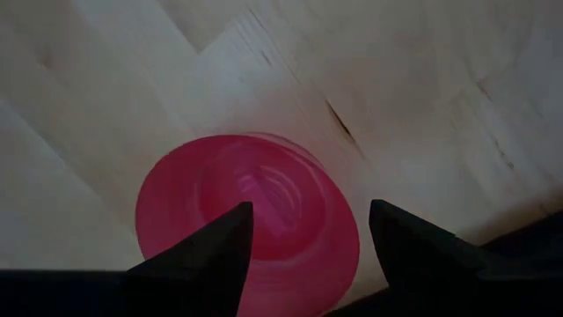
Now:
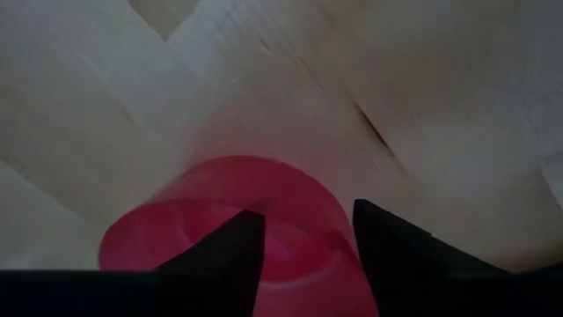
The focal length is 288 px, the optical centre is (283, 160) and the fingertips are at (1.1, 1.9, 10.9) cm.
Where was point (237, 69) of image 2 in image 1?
[245, 73]
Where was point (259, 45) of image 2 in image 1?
[260, 56]
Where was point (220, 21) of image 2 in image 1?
[237, 41]
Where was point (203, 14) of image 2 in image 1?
[226, 36]
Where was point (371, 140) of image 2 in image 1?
[338, 128]
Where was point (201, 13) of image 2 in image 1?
[225, 35]
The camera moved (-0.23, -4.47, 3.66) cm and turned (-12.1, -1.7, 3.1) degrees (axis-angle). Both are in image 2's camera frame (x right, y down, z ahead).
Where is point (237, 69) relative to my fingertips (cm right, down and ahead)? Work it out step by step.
Same point in image 1: (245, 73)
Lens distortion: small
Without the rotation = (245, 73) rotated by (12.1, 1.7, -3.1) degrees = (244, 4)
Shift in y = 4 - 69 = -65 px
Pixels from centre = 4 - 160 = -156 px
Depth = (focal length * move down - pixels from centre * move ahead) / shift = (288 * (-4.47) - (-156) * 3.66) / (-65) = (-1287.36 - (-570.96)) / (-65) = -716.4 / (-65) = 11.0 cm
Right of the camera = (x - centre x) * depth / focal length = (237 - 283) * 11.0 / 288 = -1.8 cm
Down from the camera = (y - centre y) * depth / focal length = (69 - 160) * 11.0 / 288 = -3.5 cm
From the fingertips = (right, down, depth) - fingertips = (-1.8, -3.5, 11.0) - (1.1, 1.9, 10.9) = (-2.9, -5.4, 0.1) cm
Between the fingers? no
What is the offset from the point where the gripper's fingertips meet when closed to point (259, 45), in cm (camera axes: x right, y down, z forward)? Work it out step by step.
Same point in image 1: (260, 56)
Lens distortion: small
Without the rotation = (260, 56) rotated by (12.1, 1.7, -3.1) degrees = (259, -18)
Shift in y = -18 - 45 = -63 px
Pixels from centre = -18 - 160 = -178 px
Depth = (focal length * move down - pixels from centre * move ahead) / shift = (288 * (-4.47) - (-178) * 3.66) / (-63) = (-1287.36 - (-651.48)) / (-63) = -635.88 / (-63) = 10.1 cm
Right of the camera = (x - centre x) * depth / focal length = (259 - 283) * 10.1 / 288 = -0.8 cm
Down from the camera = (y - centre y) * depth / focal length = (45 - 160) * 10.1 / 288 = -4.0 cm
From the fingertips = (right, down, depth) - fingertips = (-0.8, -4.0, 10.1) - (1.1, 1.9, 10.9) = (-1.9, -5.9, -0.8) cm
Between the fingers? no
